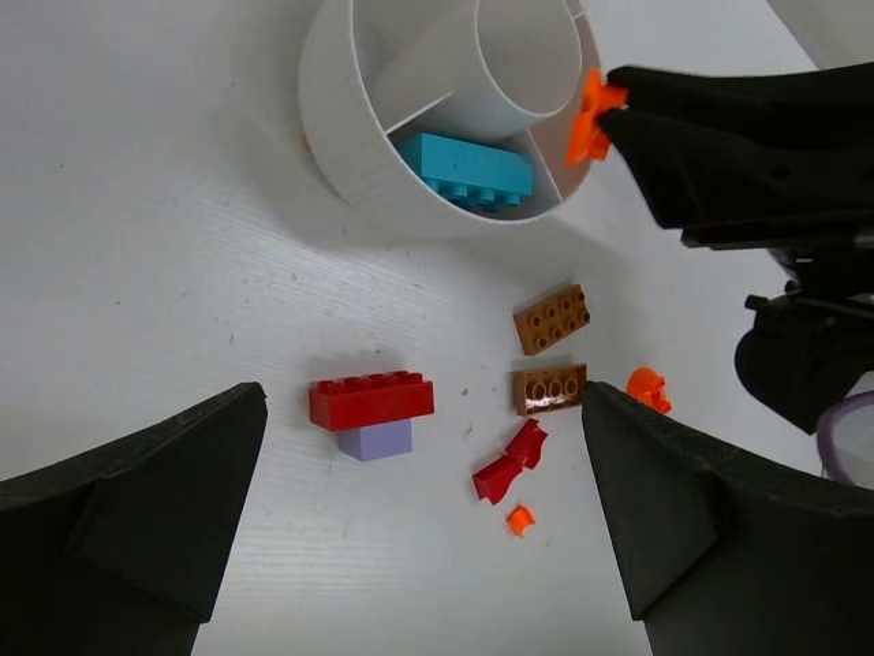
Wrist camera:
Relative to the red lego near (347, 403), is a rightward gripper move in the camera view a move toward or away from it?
away from
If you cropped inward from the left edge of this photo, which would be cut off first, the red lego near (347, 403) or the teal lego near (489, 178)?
the red lego
